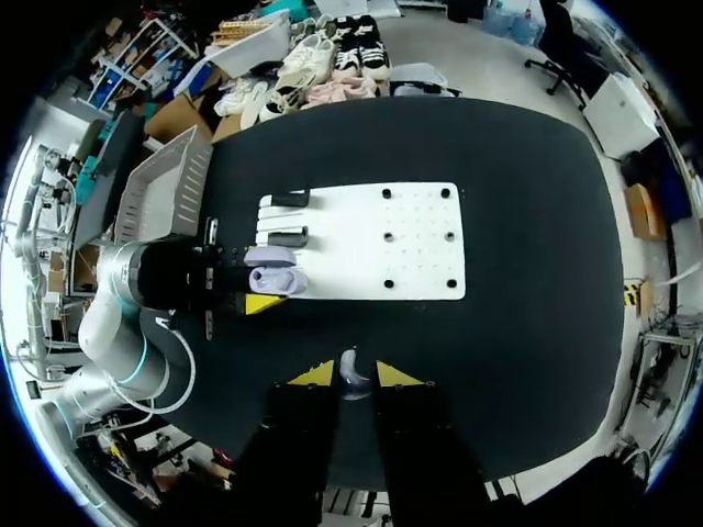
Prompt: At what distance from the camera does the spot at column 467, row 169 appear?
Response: Roughly 0.291 m.

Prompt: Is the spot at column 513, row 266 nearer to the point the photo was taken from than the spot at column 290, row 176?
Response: yep

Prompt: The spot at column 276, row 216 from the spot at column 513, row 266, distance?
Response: roughly 0.356 m

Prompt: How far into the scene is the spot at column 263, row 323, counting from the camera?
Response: It's roughly 0.332 m from the lens.

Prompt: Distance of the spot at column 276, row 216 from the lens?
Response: The camera is 0.332 m from the spot at column 276, row 216.

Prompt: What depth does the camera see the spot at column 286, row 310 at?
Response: It's about 0.326 m away.

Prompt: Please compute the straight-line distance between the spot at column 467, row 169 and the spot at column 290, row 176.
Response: Roughly 0.277 m.

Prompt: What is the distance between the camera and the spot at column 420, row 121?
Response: Maybe 0.309 m.

